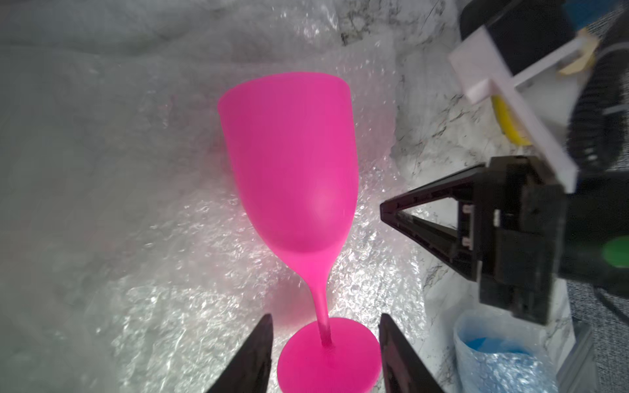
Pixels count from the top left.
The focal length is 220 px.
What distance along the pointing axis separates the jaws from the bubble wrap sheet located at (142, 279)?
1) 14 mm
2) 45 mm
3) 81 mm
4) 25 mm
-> 2)
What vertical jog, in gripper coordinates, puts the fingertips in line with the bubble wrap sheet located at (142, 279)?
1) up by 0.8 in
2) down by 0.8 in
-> 2)
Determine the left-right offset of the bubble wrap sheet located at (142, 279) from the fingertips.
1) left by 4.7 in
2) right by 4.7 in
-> 1)
